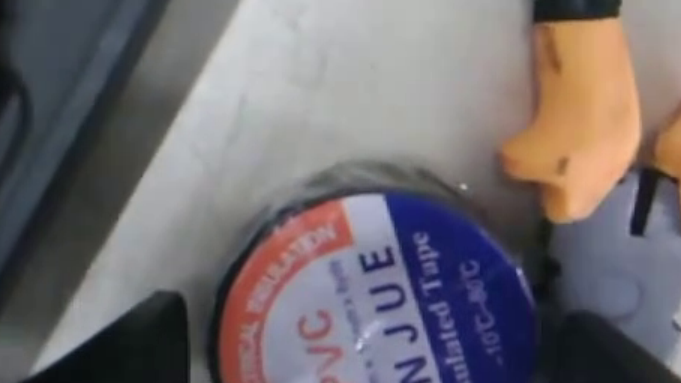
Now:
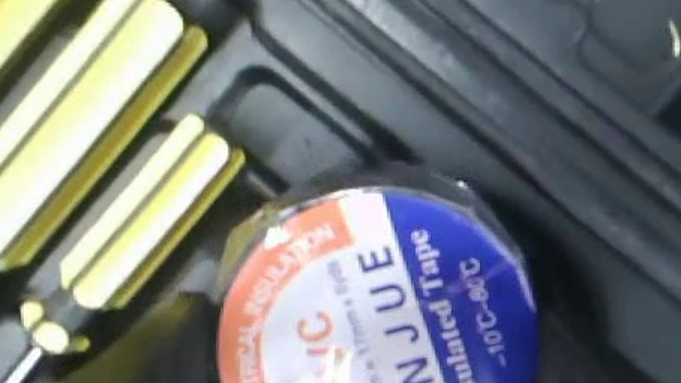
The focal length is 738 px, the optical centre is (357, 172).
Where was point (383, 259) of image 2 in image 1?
moved
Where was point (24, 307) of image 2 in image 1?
out of view
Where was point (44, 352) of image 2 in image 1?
out of view
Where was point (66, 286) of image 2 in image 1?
out of view
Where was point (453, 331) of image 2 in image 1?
moved
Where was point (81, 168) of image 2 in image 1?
out of view
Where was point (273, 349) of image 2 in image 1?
moved
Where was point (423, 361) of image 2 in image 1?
moved
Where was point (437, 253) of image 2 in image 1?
moved
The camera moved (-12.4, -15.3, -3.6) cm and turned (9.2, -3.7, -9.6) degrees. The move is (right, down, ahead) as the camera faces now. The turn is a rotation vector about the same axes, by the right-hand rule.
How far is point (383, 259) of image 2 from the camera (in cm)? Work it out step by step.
Same point in image 1: it moved, so can't triangulate
Depth by eye ≈ 11.2 cm
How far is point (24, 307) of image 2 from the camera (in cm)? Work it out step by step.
Same point in image 1: out of view, so can't triangulate
Depth by eye ≈ 14.3 cm
